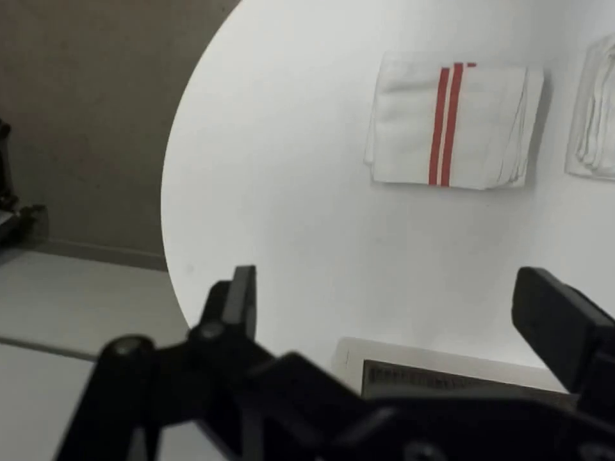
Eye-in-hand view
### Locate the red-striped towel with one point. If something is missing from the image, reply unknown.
(454, 125)

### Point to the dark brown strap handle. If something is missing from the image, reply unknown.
unknown

